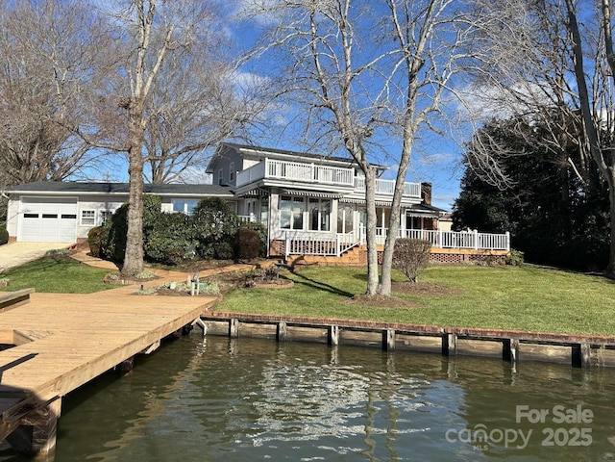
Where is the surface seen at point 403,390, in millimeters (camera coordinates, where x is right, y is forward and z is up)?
(1630, 7352, -2711)

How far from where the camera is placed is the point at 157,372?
8.04 meters

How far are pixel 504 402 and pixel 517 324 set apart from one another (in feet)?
14.3

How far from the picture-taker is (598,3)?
19.4 meters

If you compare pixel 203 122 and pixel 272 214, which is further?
pixel 203 122

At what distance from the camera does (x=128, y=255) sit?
57.3ft

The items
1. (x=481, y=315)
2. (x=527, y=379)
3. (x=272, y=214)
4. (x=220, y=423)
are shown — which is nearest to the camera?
(x=220, y=423)

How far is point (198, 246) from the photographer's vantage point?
20.4m

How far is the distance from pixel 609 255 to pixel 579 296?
956 cm

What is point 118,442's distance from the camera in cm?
511

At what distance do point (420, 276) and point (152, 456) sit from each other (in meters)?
15.4

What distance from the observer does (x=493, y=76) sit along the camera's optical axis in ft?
42.7

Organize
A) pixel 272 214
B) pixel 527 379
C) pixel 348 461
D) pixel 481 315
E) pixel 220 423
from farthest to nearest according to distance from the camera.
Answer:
pixel 272 214 > pixel 481 315 > pixel 527 379 > pixel 220 423 > pixel 348 461

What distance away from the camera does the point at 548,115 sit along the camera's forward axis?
24141 millimetres

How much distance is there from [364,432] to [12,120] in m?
24.3

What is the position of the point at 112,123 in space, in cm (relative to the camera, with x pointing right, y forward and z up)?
(-1404, 3111, 773)

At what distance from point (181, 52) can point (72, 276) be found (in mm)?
12523

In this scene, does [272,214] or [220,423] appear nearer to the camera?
[220,423]

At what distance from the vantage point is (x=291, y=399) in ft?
22.0

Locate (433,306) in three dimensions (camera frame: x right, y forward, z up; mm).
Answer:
(3749, 12797, -2238)

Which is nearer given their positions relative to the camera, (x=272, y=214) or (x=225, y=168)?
(x=272, y=214)

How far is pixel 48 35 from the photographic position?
2734cm

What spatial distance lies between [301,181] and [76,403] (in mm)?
17885
